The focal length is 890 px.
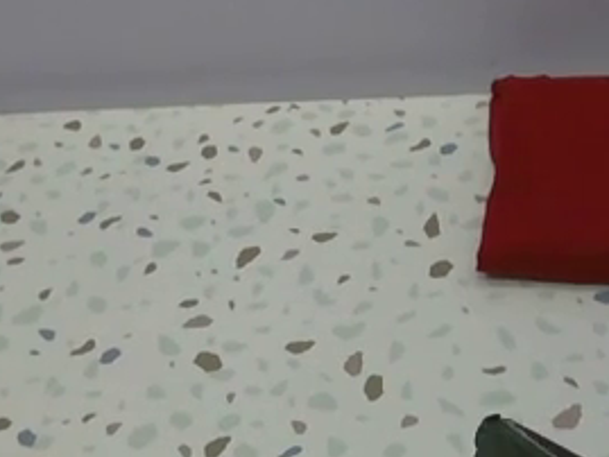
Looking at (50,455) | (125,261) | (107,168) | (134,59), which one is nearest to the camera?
(50,455)

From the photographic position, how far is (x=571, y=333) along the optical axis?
1.885 feet

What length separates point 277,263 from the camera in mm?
653

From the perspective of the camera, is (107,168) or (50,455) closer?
(50,455)

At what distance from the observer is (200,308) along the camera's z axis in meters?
0.627

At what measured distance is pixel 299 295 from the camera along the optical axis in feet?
2.060

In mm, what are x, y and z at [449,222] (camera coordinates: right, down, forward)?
(104, -3, 666)

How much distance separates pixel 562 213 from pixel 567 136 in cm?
9.0

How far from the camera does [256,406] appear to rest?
0.558 m

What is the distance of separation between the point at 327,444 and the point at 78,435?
0.529 ft

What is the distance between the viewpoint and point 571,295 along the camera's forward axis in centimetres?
60.0

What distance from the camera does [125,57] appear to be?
0.835 metres

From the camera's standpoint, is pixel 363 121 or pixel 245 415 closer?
pixel 245 415

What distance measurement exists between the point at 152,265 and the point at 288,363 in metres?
0.147

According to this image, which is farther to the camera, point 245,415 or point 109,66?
point 109,66

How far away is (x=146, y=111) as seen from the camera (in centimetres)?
82.5

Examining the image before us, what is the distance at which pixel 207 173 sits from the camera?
745mm

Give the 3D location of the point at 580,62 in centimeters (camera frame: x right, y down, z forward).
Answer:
(22.8, -13.6, 78.4)

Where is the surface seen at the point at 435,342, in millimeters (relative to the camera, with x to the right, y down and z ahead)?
(84, 75, 582)

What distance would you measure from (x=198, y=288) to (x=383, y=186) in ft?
0.550

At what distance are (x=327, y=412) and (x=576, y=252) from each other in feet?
0.635

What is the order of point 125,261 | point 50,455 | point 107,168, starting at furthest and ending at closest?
point 107,168 > point 125,261 > point 50,455

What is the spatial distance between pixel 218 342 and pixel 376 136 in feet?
0.800
